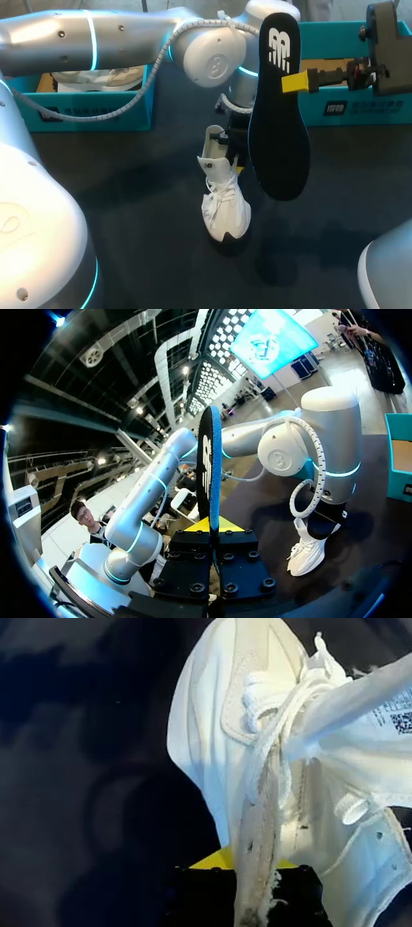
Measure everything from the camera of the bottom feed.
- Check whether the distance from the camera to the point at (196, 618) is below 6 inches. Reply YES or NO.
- NO
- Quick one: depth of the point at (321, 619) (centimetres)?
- about 22.9 centimetres
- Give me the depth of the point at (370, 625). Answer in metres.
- about 0.235 metres
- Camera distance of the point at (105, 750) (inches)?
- about 7.6 inches
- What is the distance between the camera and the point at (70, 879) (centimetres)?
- about 17.2 centimetres
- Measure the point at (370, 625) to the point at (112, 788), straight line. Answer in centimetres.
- about 38.7 centimetres
